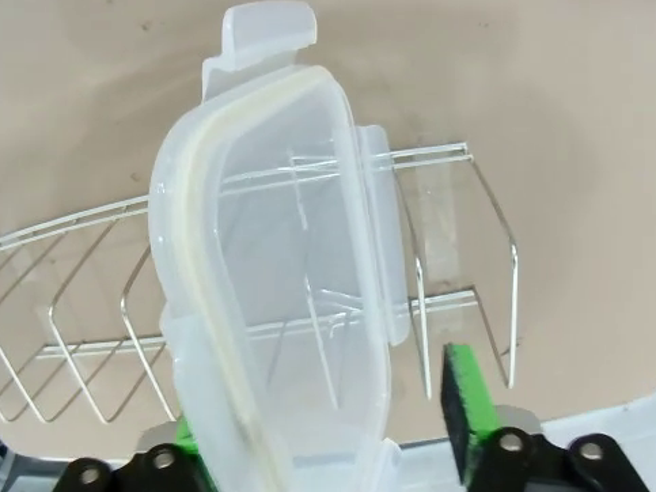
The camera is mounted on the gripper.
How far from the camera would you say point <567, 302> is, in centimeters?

27.6 cm from the camera.

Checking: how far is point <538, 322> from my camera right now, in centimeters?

I'd say 28.2 cm.

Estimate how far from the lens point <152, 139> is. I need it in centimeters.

It's about 24.7 cm away.

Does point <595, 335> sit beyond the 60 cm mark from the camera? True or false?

false

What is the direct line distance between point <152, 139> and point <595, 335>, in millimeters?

Roughly 292 mm in a straight line.

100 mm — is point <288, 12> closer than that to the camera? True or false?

false

